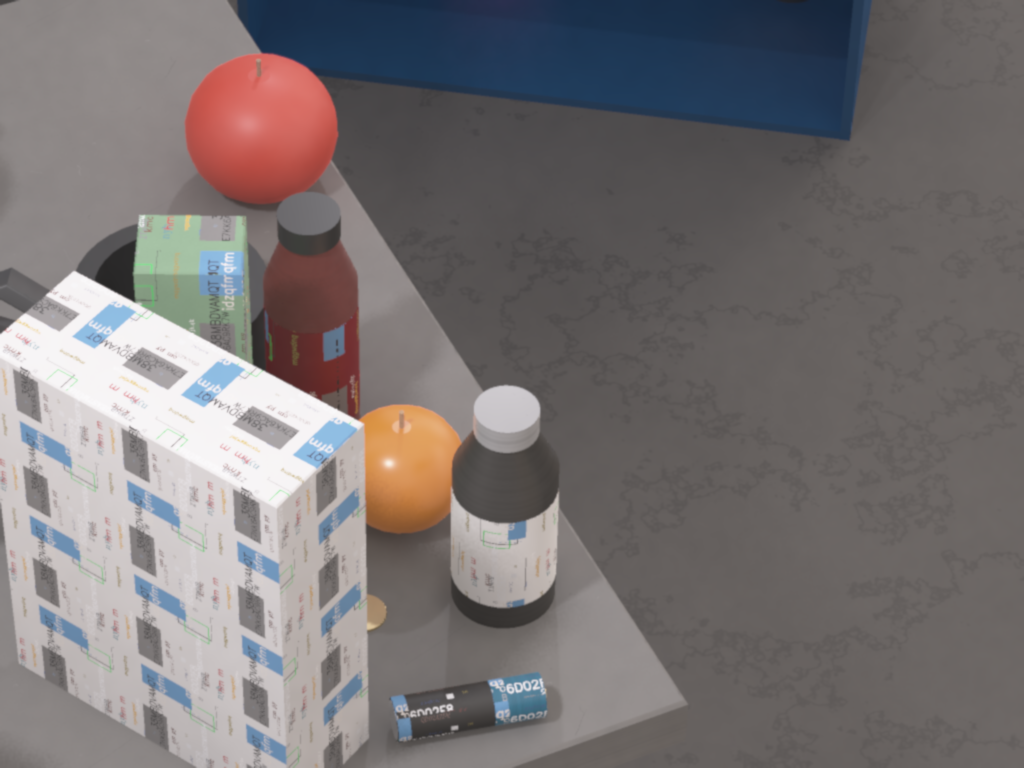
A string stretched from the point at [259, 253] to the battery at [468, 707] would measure 34 centimeters.
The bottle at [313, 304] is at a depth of 185 centimeters.
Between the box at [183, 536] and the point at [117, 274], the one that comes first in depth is the box at [183, 536].
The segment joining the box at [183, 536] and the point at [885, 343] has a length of 153 centimeters.
